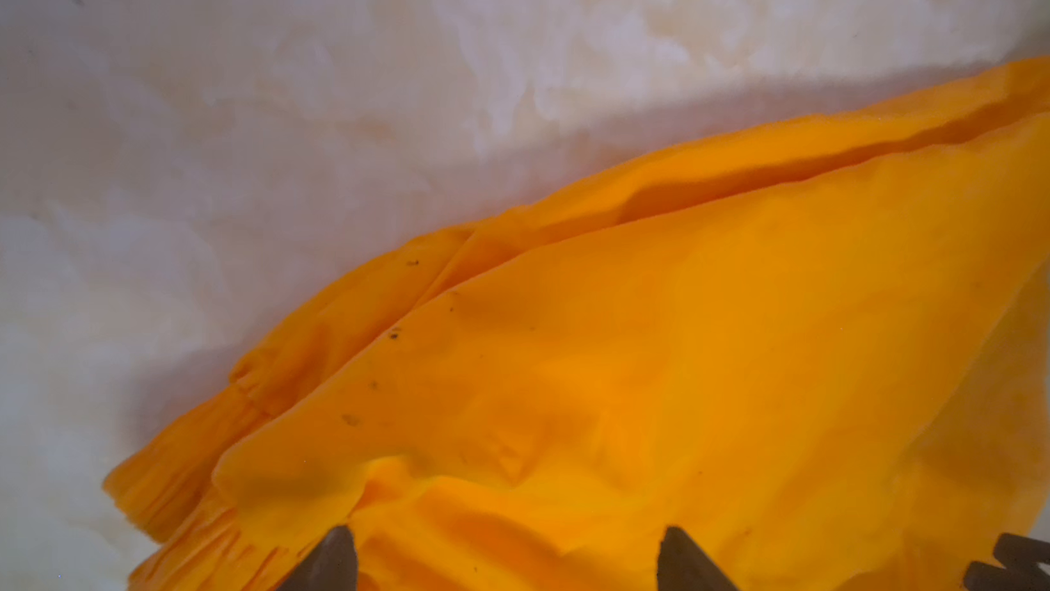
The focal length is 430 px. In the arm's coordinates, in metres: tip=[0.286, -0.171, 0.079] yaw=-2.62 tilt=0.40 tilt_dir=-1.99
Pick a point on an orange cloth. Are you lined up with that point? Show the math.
Orange cloth: at (734, 346)
Where the gripper would land: (459, 456)
Error right in the image: about 0.122 m
Error up in the image: about 0.014 m
Image right, in the arm's axes = (cos(yaw), sin(yaw)) = (cos(-2.62), sin(-2.62)) = (-0.867, -0.498)
Image up, in the arm's axes = (-sin(yaw), cos(yaw)) = (0.498, -0.867)
Move = error right * image right + error up * image up = 0.122 * (-0.867, -0.498) + 0.014 * (0.498, -0.867) = (-0.099, -0.073) m
Goal = tip + move = (0.286, -0.171) + (-0.099, -0.073) = (0.187, -0.244) m
Length of the move = sqrt((-0.099)^2 + (-0.073)^2) = 0.123 m
Lined up (within 0.02 m)? 0.123 >= 0.02, so no
